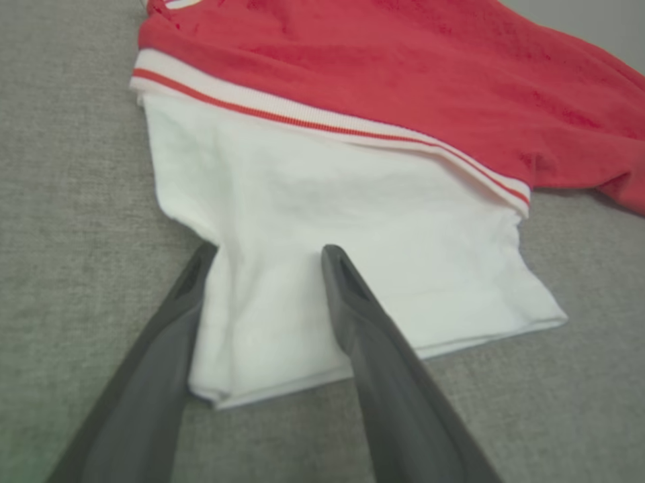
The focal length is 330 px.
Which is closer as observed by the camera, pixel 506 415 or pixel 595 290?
pixel 506 415

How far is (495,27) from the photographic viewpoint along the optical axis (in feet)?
0.833

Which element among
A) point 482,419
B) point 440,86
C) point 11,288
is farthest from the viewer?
point 440,86

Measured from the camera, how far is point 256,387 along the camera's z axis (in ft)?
0.273

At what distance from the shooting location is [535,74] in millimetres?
250

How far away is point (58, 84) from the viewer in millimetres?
110

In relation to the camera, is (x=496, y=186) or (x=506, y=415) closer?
(x=506, y=415)

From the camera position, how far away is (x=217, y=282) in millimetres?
89

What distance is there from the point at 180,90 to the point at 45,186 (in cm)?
5.9

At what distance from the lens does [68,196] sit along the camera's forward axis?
8.9 cm

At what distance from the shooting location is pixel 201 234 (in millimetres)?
96

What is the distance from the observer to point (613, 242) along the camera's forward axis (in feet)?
0.570

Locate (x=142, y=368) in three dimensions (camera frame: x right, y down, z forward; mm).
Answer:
(-36, 26, 62)

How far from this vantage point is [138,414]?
58mm

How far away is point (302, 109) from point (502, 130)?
0.106m

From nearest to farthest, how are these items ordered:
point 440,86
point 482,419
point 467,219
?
point 482,419 < point 467,219 < point 440,86

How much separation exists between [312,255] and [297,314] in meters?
0.020

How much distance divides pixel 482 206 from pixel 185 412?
0.129m

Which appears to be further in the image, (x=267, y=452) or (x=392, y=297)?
(x=392, y=297)

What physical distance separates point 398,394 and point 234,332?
0.144ft

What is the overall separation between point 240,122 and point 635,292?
188mm

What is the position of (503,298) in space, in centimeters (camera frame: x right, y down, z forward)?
(6.4, 2.0, 12.5)

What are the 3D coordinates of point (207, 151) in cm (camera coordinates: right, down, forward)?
(-3.9, -3.1, 10.8)
